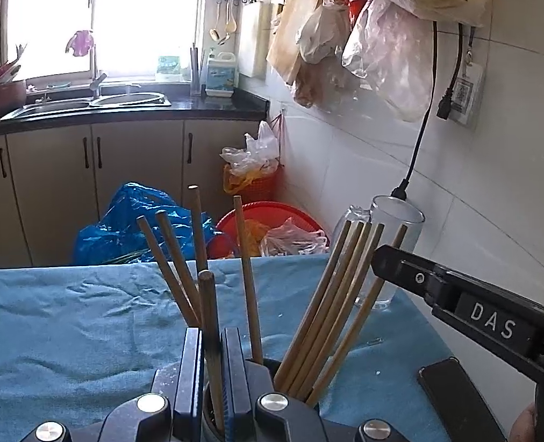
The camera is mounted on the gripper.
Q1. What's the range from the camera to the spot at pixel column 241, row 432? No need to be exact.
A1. Roughly 7 centimetres from the viewpoint.

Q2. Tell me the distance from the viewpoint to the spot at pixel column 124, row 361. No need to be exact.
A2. Roughly 31 centimetres from the viewpoint.

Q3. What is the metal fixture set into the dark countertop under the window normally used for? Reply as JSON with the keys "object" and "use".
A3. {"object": "sink", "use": "washing dishes, food and hands"}

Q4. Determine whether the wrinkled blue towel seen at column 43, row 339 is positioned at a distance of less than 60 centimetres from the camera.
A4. Yep.

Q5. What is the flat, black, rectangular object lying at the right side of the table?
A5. It looks like a smartphone.

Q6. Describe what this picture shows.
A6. A black gripper is positioned over a table with a blue cloth, where thin brown sticks stand in a dark container, with a kitchen counter, cabinets and plastic bags in the background.

